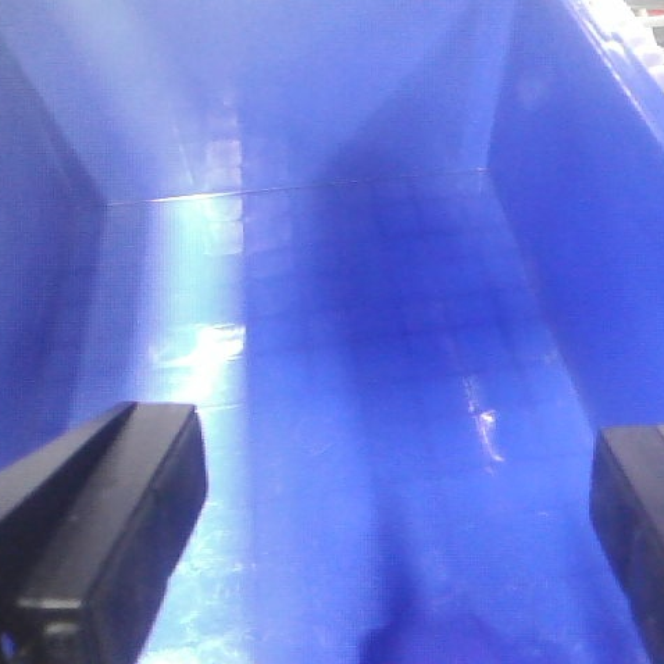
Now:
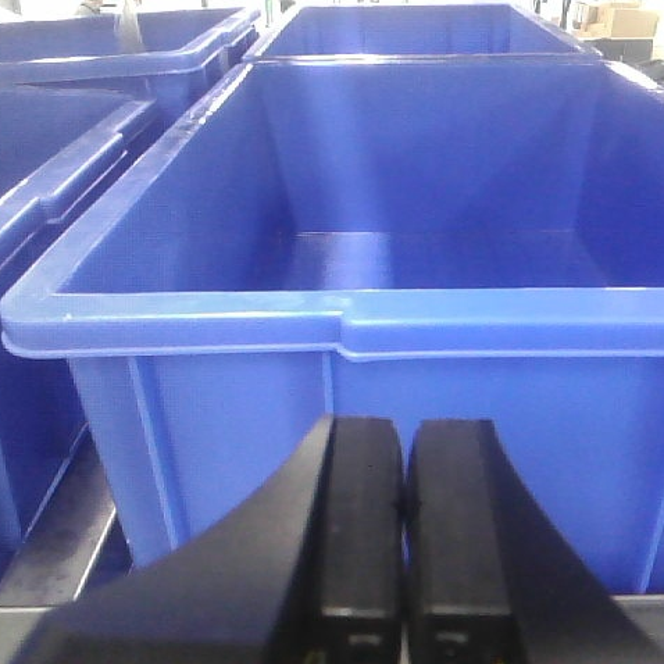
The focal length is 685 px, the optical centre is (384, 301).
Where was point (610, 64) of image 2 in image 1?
out of view
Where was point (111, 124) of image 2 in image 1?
out of view
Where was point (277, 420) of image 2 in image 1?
out of view
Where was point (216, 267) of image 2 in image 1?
out of view
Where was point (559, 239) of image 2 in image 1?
[464, 193]
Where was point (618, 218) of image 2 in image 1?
[542, 204]
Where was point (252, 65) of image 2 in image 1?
out of view
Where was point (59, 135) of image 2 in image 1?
out of view
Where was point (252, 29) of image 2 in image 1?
out of view
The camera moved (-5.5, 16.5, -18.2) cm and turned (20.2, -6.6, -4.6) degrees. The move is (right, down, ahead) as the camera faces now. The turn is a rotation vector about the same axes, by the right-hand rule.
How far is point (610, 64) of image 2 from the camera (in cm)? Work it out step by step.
In image 1: out of view, so can't triangulate
Estimated depth ≈ 62.3 cm
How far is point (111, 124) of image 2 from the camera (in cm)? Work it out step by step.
In image 1: out of view, so can't triangulate
Estimated depth ≈ 45.4 cm
